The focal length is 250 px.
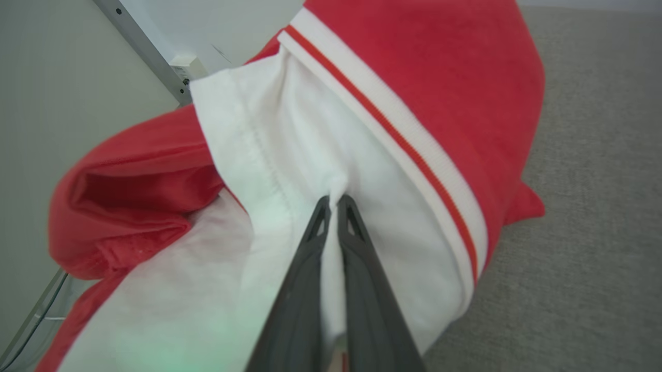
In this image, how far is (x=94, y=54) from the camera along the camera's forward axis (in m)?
0.507

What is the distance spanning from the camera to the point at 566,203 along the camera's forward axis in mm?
100

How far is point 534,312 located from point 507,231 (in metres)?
0.030

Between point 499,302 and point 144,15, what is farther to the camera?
point 144,15

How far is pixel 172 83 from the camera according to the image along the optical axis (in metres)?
0.667

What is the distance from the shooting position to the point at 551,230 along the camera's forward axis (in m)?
0.096

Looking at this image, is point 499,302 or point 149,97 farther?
point 149,97

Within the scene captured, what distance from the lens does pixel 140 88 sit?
0.612 metres

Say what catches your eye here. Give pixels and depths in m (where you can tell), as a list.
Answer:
- garment (439, 93)
- metal frame rail (150, 57): 0.605 m

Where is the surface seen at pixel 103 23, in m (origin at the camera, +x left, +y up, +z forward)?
(0.475, 0.329, 0.508)

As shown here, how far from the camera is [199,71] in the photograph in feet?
2.164

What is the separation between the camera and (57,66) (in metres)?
0.455

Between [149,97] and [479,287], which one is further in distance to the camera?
[149,97]

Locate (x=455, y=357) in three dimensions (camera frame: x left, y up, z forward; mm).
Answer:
(-44, -62, 85)

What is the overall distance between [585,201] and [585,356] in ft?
0.190

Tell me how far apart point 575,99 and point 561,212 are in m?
0.070

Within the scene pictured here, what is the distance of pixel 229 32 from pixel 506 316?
25.64 inches

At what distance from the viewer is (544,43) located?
0.504 ft
